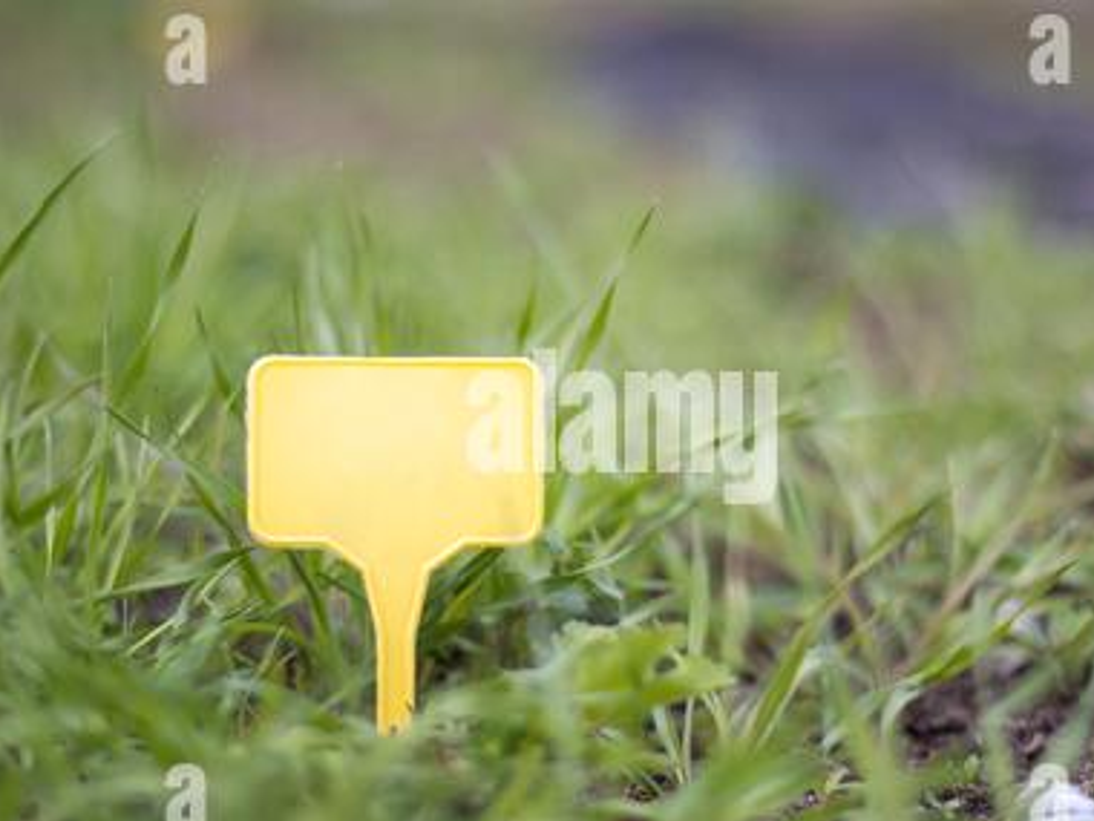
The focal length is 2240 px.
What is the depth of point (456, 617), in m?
0.475
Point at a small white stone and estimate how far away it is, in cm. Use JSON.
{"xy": [1060, 805], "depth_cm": 44.8}
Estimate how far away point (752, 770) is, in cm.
42.3
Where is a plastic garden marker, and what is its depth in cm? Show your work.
Pixel: (392, 476)
Edge pixels: (381, 358), (407, 721)
Span in pixels = √((407 - 381)² + (721 - 358)²) = 364 px
Actual span ≈ 7.3 cm
Depth = focal length · actual span / span in pixels = 2240 · 7.3 / 364 = 44.9 cm
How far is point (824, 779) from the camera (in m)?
0.459
